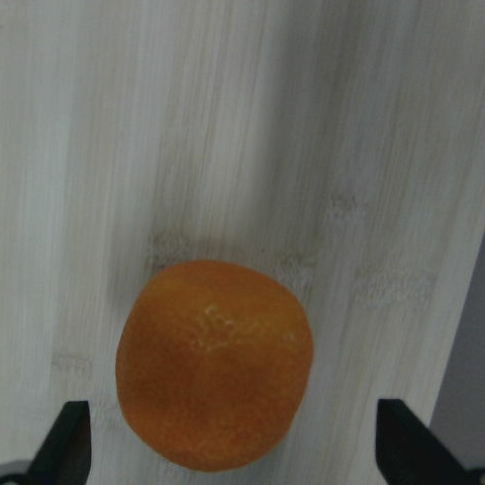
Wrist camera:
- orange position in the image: <215, 363>
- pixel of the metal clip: not found
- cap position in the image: not in this picture
